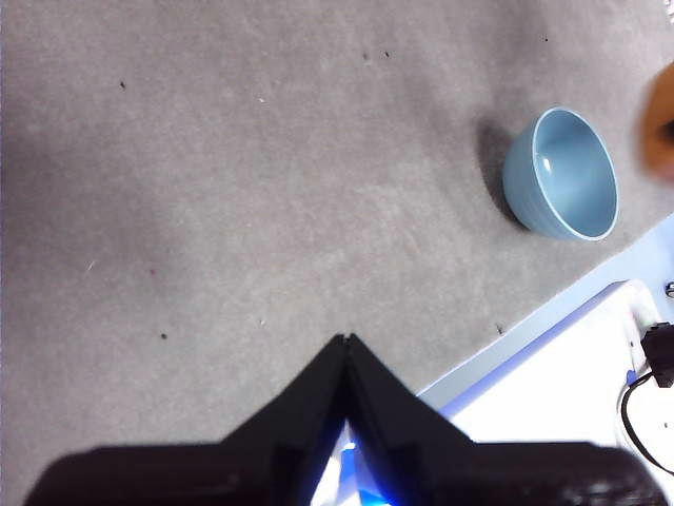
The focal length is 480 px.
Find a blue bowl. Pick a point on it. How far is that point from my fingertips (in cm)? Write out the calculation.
Where the fingertips would meet: at (348, 368), depth ≈ 12.3 cm
Blue bowl: at (560, 187), depth ≈ 47.6 cm
Ahead = object depth − fingertip depth = 47.6 − 12.3 = 35.3 cm
Right of the fingertips ≈ 21.3 cm
Down from the fingertips ≈ -9.6 cm
Total distance = √(ahead² + right² + down²) = √(35.3² + 21.3² + (-9.6)²) = 42.3 cm
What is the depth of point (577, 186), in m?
0.468
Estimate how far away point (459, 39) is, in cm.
45.7
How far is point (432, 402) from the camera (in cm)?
35.8
